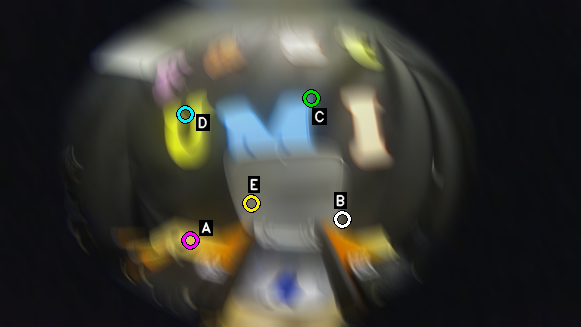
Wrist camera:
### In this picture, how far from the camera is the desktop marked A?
19.4 inches

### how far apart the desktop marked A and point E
22.5 inches

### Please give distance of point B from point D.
34.0 inches

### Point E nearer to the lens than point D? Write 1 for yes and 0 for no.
1

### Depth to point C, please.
17.9 inches

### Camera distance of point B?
20.6 inches

